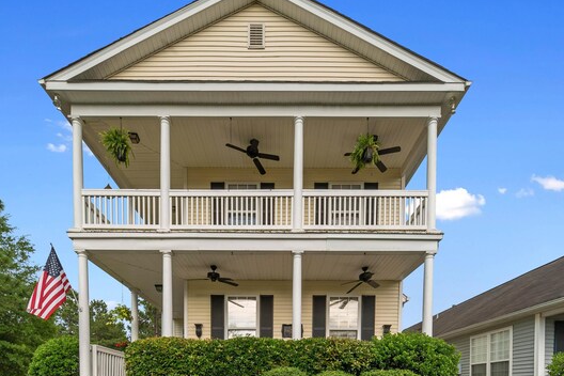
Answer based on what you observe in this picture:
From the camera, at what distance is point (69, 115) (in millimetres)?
11605

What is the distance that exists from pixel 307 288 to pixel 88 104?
7.70 m

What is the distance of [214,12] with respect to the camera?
462 inches

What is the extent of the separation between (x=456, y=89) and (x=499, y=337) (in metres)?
8.86

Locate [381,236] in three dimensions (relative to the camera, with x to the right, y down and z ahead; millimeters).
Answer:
(2269, 1105, 11081)

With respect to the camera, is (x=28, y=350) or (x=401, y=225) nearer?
(x=401, y=225)

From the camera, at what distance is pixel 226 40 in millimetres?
11881

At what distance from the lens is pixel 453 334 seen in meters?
18.0

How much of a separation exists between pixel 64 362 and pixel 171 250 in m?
3.56

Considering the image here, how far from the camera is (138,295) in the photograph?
16652 millimetres

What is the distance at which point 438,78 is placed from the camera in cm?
1111

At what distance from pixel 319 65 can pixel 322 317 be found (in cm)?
703

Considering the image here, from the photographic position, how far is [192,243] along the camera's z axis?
11.0 meters

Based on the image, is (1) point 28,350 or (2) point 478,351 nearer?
(2) point 478,351

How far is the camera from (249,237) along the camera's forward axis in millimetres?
11050

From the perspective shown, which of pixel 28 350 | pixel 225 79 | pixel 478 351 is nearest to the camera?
pixel 225 79

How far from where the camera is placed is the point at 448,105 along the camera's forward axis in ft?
37.7

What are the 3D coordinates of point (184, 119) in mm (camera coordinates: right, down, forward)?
(-2351, -1657, 11653)

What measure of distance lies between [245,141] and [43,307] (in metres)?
6.28

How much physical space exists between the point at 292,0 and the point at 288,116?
278 centimetres

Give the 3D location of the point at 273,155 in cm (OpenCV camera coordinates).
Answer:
(-22, -89, 1322)

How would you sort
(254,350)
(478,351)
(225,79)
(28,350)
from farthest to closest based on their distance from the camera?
(28,350) → (478,351) → (225,79) → (254,350)
